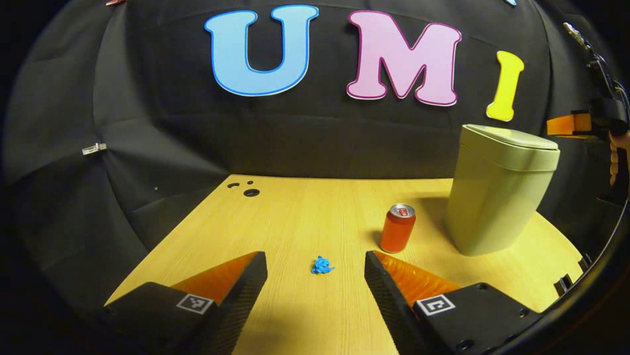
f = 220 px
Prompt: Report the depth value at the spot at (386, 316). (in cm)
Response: 9.1cm

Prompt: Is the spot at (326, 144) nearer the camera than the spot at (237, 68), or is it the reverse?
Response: the spot at (237, 68)

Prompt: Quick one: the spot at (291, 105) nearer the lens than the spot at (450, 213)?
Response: no

